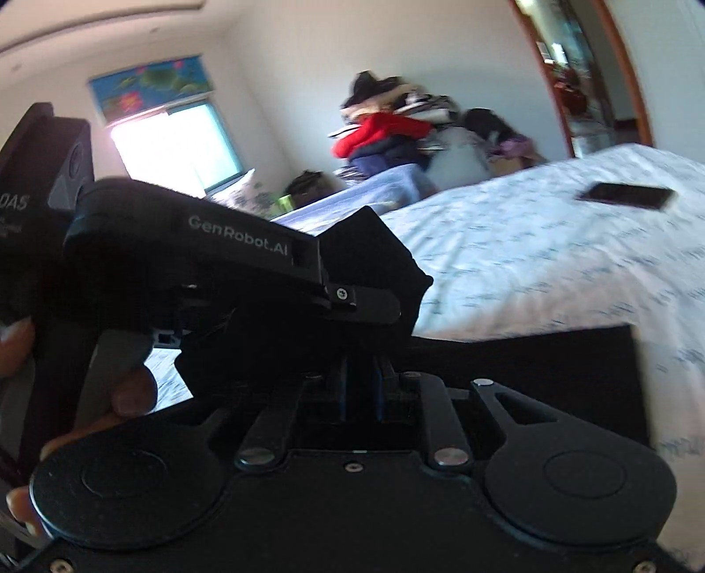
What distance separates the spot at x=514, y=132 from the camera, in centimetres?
The camera is 193.1 centimetres from the spot at x=514, y=132.
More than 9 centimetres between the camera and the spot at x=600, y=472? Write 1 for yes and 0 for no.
0
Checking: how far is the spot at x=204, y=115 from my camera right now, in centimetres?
255.3 centimetres, roughly.
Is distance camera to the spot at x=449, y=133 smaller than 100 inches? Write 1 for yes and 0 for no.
1
